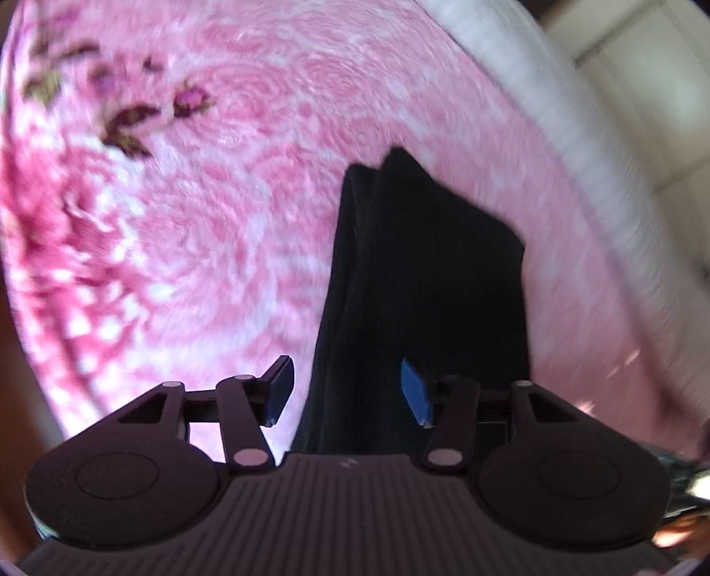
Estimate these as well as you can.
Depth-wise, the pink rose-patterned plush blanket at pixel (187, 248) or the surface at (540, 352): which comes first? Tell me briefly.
The pink rose-patterned plush blanket at pixel (187, 248), it seems.
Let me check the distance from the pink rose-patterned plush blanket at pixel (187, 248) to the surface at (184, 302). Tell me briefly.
3.7 cm or so.
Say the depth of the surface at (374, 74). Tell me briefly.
About 38.2 cm.
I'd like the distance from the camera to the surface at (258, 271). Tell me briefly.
Approximately 22.5 cm.
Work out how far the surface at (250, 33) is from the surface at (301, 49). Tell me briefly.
Roughly 6.7 cm in a straight line.
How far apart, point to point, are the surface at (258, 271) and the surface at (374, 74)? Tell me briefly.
About 32.9 cm apart.
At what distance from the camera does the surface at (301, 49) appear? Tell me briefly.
About 33.4 cm.
